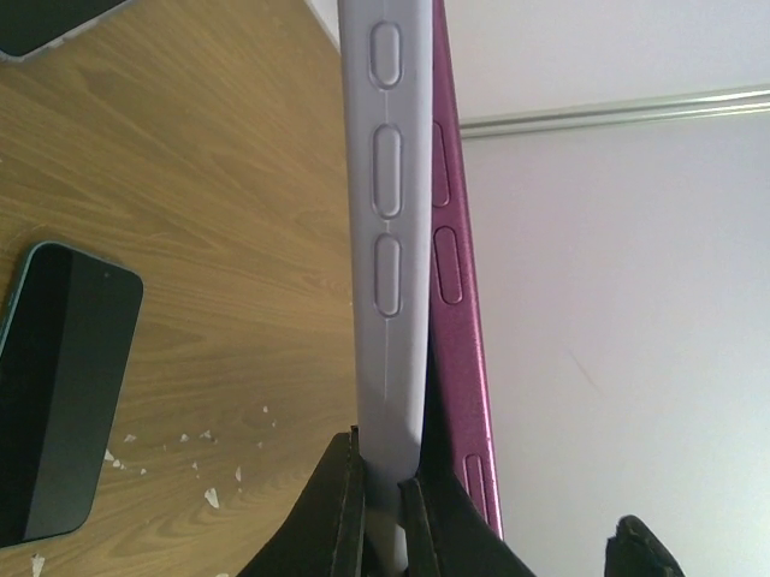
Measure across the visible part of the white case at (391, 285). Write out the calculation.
Actual size ≈ 1.1 cm
Opposite edges: (354, 285), (428, 285)
Size in pixels = 428 − 354 = 74 px
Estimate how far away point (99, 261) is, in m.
0.261
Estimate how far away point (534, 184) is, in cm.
79.1
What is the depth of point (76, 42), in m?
0.258
